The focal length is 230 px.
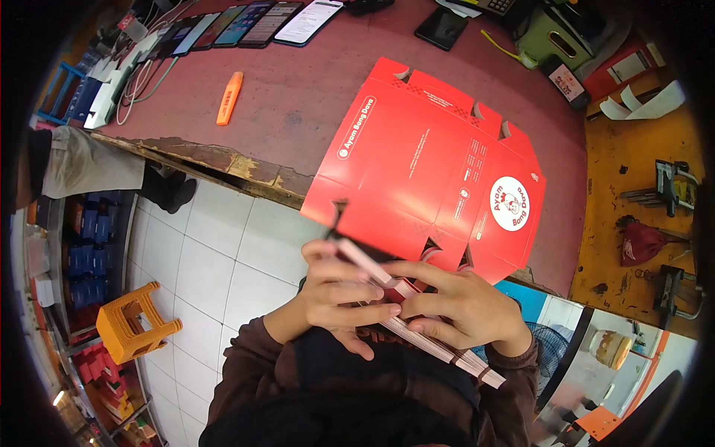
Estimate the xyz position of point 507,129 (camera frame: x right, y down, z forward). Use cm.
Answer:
(24.6, -17.9, 30.1)

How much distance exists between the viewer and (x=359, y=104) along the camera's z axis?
28.6 centimetres

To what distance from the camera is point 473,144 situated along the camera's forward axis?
0.967ft

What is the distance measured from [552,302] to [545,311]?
94 mm

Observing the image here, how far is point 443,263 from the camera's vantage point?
0.294 m

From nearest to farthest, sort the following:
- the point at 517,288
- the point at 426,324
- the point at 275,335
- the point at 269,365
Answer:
the point at 426,324 → the point at 269,365 → the point at 275,335 → the point at 517,288

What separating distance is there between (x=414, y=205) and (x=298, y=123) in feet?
0.686

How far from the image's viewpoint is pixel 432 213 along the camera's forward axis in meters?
0.292

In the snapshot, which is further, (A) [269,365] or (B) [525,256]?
(B) [525,256]

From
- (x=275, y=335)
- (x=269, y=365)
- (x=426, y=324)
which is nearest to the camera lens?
(x=426, y=324)

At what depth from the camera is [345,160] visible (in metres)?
0.286

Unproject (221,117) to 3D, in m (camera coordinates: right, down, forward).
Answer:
(-0.229, -0.192, 0.284)

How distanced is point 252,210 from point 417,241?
3.297 ft

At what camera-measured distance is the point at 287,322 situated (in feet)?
0.952

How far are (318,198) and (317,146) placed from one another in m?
0.085

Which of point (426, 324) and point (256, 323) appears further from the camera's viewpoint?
point (256, 323)

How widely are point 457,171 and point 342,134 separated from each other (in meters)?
0.166

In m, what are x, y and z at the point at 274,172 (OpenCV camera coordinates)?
(-0.125, -0.090, 0.303)

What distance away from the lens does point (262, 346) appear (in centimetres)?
27.3

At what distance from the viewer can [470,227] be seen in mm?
294

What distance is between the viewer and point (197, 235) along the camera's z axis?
1043 millimetres

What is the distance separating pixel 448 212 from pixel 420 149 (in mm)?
93
